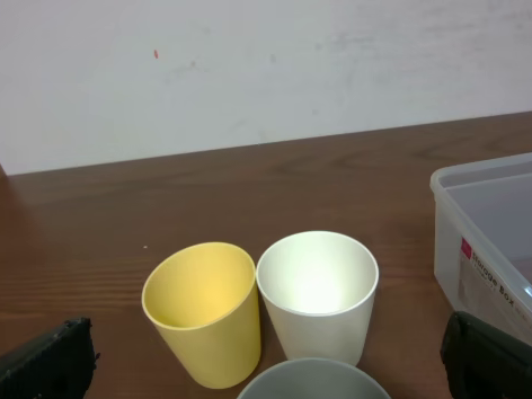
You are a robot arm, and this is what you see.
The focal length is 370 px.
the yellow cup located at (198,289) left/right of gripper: left
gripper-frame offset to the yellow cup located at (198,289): left 4.7 cm / down 10.7 cm / forward 14.9 cm
